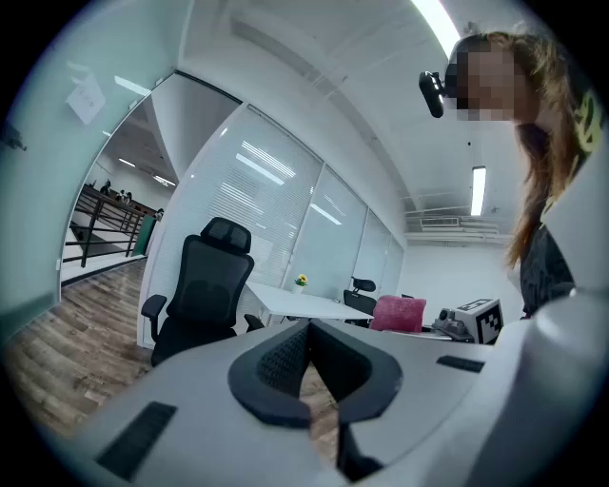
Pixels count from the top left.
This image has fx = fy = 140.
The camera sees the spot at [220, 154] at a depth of 96.9 cm.
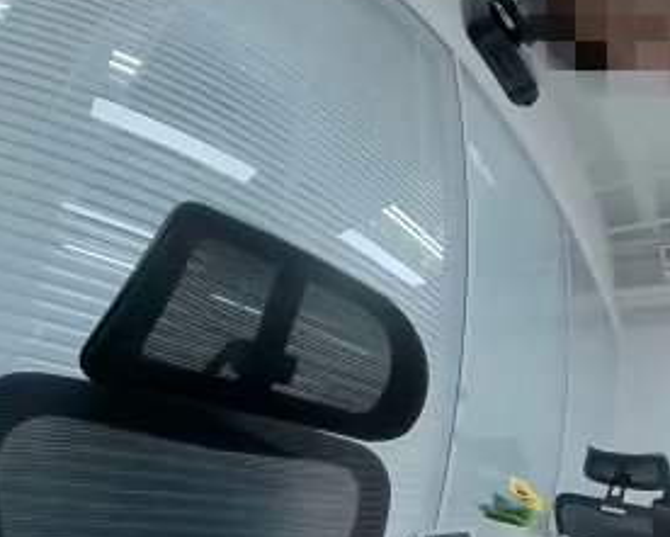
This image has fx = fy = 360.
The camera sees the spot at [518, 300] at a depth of 123.4 cm.
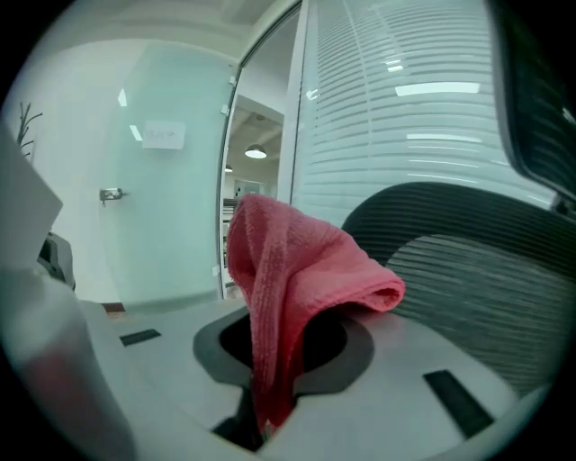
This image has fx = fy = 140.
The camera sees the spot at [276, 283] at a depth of 6.5 cm.
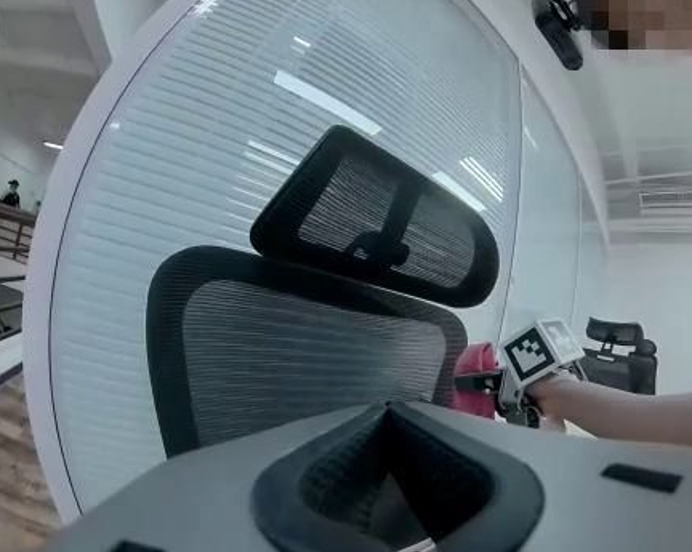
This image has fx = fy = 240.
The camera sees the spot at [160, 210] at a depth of 30.6 cm.
